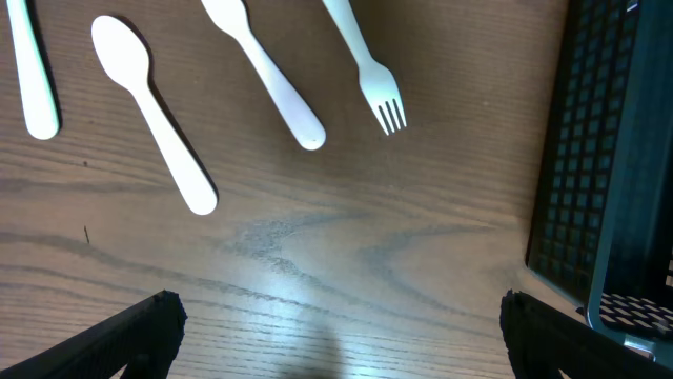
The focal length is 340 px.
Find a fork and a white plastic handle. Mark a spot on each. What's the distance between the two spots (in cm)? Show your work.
Fork: pixel (376, 83), depth ≈ 26.0 cm
White plastic handle: pixel (40, 115), depth ≈ 25.2 cm
Gap in the image plane ≈ 25.3 cm
Depth gap = 26.0 - 25.2 = 0.8 cm
Straight-line distance = √(gap in the image plane² + depth gap²) = √(25.3² + 0.8²) = 25.3 cm
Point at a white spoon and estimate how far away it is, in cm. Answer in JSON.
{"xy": [120, 47], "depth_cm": 25.5}
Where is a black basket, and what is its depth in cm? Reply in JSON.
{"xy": [602, 232], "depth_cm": 19.5}
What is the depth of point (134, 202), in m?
0.26
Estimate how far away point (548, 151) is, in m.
0.27
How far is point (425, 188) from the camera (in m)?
0.27
